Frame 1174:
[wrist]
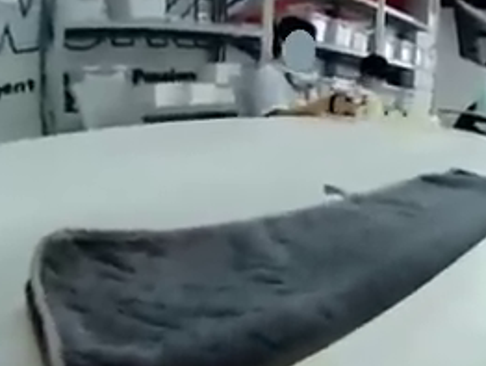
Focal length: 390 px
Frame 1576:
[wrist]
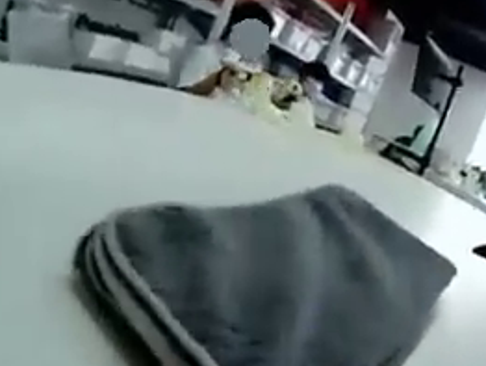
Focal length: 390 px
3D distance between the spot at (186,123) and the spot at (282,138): 36cm
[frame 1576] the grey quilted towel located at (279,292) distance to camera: 23cm
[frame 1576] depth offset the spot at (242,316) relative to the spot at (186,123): -60cm
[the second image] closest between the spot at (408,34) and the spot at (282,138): the spot at (282,138)
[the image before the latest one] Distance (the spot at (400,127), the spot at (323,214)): 128cm
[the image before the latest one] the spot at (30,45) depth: 230cm
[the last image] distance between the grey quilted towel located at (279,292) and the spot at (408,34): 607cm
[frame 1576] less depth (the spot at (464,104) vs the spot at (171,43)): the spot at (171,43)
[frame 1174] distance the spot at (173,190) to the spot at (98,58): 250cm
